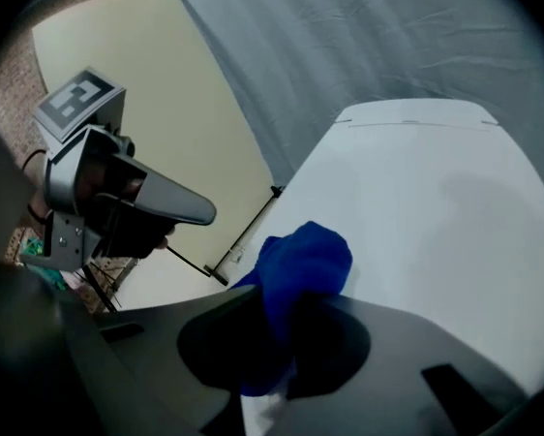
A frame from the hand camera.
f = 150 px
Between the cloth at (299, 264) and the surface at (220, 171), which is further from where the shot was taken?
The surface at (220, 171) is further away.
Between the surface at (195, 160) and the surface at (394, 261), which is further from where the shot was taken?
The surface at (195, 160) is further away.
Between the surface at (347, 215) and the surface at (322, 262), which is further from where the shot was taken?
The surface at (347, 215) is further away.
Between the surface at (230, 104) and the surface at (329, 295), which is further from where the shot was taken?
The surface at (230, 104) is further away.
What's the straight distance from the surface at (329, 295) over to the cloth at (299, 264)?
Straight line: 27 millimetres.
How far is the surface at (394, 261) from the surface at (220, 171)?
About 844 millimetres.
